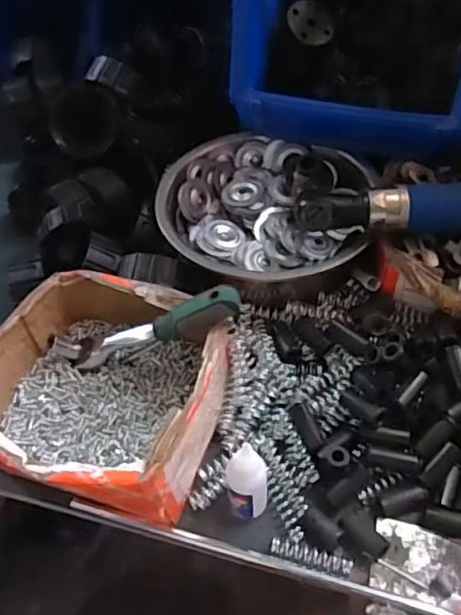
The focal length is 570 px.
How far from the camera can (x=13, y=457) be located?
34.0 cm

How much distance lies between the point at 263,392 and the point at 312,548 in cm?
11.3

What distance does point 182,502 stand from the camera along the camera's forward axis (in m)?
0.38

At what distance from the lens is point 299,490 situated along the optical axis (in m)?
0.38

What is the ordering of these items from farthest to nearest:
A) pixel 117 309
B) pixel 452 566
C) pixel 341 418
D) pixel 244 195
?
1. pixel 244 195
2. pixel 117 309
3. pixel 341 418
4. pixel 452 566

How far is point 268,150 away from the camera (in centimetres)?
54.2

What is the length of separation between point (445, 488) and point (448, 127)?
0.899ft

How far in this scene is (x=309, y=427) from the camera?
1.305 feet

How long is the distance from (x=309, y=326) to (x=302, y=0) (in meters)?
0.29

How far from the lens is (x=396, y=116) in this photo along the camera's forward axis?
46.9 cm

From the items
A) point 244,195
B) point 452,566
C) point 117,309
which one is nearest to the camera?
point 452,566

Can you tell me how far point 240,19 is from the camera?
465mm

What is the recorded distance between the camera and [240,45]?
47.7 cm

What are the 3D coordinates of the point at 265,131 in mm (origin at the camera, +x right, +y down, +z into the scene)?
(32, -157, 518)

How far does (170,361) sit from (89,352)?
6.2 cm

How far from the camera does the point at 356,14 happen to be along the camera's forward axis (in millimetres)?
505

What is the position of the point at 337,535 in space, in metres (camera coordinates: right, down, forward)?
(0.068, 0.145, 0.356)

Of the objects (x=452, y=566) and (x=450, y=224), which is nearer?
(x=452, y=566)

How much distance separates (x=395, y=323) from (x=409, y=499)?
0.14m

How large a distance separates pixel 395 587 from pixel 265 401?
148 millimetres

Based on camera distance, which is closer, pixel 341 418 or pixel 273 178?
pixel 341 418

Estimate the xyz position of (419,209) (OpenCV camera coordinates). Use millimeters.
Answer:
(138, -71, 419)

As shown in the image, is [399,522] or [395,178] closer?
[399,522]
